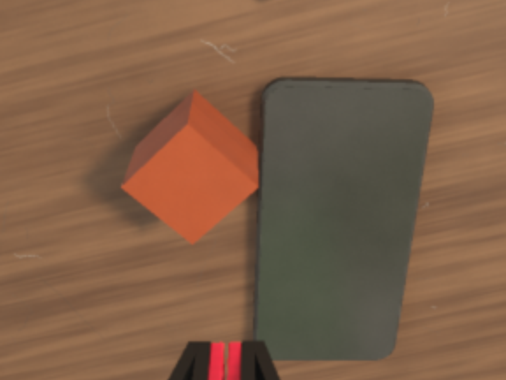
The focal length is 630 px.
Horizontally, the block is offset from the gripper to the left.
Looking down the gripper's axis, the fingertips are behind the block by 12.7 cm.
Relative to my fingers, the phone is on my right.
The approach depth from the fingertips to the phone is about 15.7 cm.
